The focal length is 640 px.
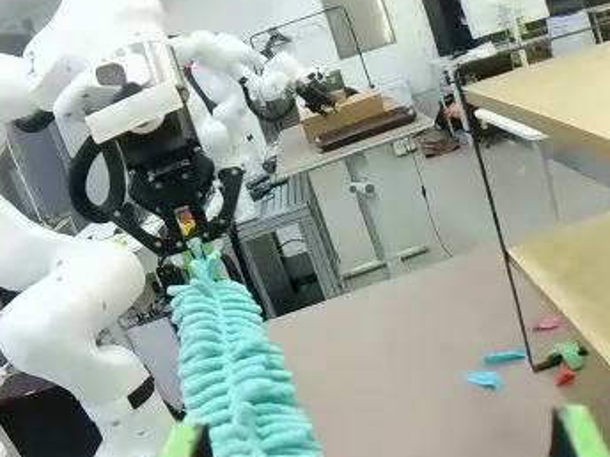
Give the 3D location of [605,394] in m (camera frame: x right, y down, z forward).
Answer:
(0.318, 0.177, 0.612)

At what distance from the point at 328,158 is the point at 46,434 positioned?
4.985 ft

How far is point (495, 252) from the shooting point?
104.6 cm

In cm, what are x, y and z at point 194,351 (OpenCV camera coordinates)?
(-7.3, 8.0, 41.1)

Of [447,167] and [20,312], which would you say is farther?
[447,167]

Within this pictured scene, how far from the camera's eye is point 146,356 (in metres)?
2.548

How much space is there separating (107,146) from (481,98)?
0.346m

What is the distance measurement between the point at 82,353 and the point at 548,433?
606 mm

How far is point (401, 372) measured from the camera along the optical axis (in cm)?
81.1

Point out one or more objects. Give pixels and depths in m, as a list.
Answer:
- duster [249,426]: 0.320 m

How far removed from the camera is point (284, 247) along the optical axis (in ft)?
9.125

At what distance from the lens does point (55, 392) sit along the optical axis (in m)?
2.210

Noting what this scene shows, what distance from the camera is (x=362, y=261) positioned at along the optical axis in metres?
3.518

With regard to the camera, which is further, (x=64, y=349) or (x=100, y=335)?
(x=100, y=335)

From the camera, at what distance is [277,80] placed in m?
2.450

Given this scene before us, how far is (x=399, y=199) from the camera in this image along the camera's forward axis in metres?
4.296

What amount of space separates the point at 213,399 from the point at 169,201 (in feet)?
0.865

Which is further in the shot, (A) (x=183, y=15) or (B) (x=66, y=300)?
(A) (x=183, y=15)
